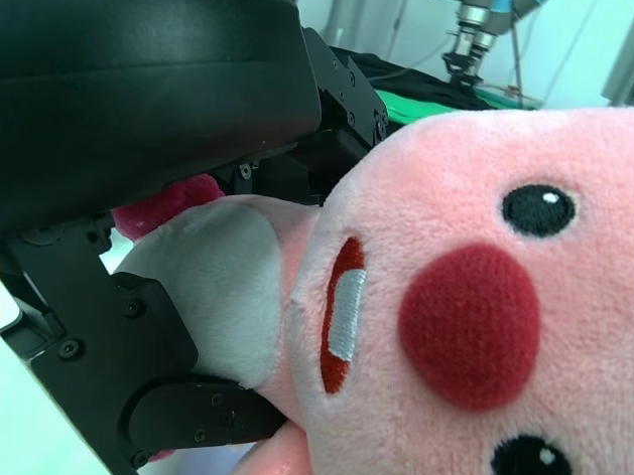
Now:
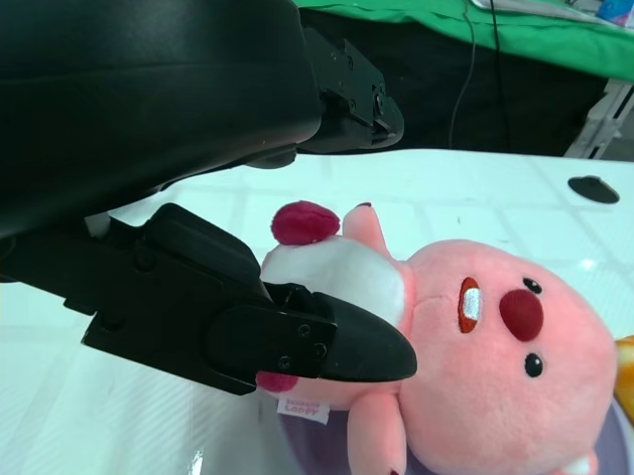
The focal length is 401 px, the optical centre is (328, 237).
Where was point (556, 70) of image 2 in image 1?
hidden
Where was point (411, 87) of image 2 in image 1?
hidden
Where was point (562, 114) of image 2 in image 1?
hidden
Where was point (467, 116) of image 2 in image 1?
hidden
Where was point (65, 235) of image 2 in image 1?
on the gripper
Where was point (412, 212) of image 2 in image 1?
hidden
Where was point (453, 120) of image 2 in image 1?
hidden
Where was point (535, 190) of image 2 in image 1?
hidden
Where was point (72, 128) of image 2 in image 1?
on the gripper
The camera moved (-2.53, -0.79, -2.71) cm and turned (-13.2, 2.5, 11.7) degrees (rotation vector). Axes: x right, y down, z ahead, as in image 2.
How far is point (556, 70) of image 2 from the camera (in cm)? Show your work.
Same point in image 1: hidden, so can't triangulate
Depth: about 73.7 cm
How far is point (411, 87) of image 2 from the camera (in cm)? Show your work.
Same point in image 1: hidden, so can't triangulate
Depth: about 72.6 cm
